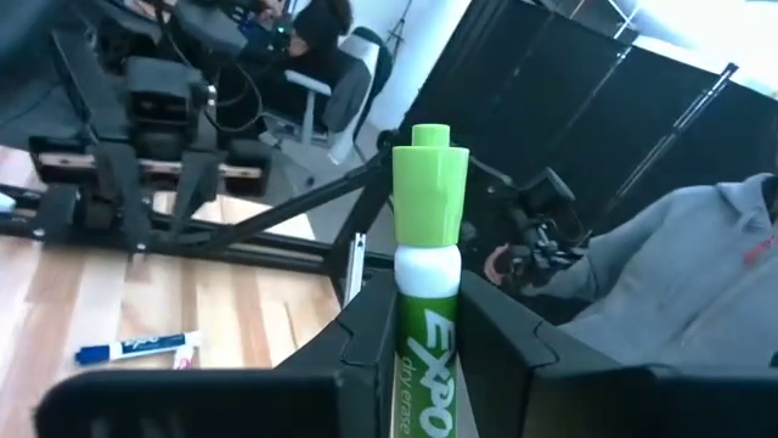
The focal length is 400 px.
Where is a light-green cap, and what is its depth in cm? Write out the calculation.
Position in the image: (428, 163)
Endpoints: (430, 124), (430, 246)
Size in pixels = 246 - 124 = 122 px
Real size: about 2.7 cm
Distance from the camera = focal length * real size / size in pixels = 400 * 2.7 / 122 = 8.9 cm
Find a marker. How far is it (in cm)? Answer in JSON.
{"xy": [92, 354], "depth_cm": 40.3}
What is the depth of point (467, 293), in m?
0.089
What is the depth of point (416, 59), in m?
3.972
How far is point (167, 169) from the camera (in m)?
0.345
